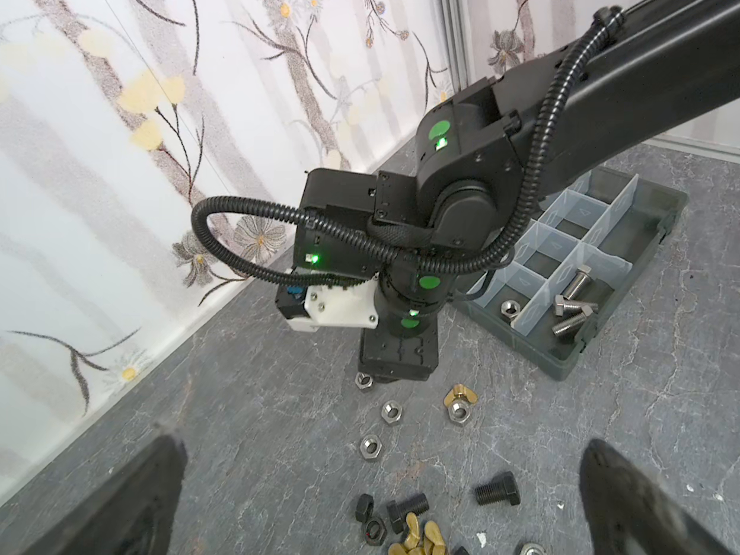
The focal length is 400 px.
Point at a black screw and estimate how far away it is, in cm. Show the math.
Location: (500, 490)
Endpoints: (476, 499), (517, 486)
Apparent size = √((517 - 476)² + (499 - 486)²) = 43 px
Real size ≈ 4.2 cm
Distance from the camera = focal length · real size / apparent size = 400 · 4.2 / 43 = 39.1 cm
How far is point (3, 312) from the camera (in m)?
0.497
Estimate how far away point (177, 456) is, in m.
0.094
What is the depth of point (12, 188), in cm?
46.8
